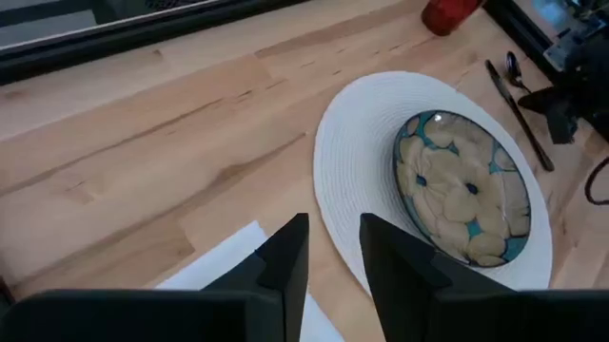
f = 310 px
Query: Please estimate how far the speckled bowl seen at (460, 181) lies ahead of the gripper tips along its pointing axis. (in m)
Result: 0.294 metres
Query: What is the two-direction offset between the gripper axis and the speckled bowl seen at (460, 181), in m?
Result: right: 0.198 metres / down: 0.098 metres
